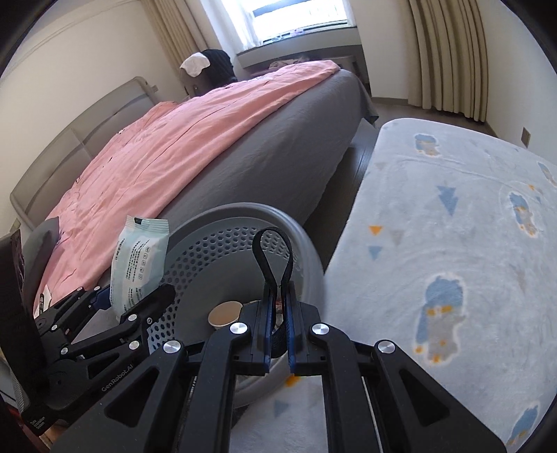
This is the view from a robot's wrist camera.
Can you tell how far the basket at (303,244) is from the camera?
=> roughly 8.4 inches
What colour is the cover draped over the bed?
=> The cover draped over the bed is pink.
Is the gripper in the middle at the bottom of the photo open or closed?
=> Nearly closed
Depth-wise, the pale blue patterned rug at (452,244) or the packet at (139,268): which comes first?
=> the packet
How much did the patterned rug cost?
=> I can't tell from the photo what the rug cost.
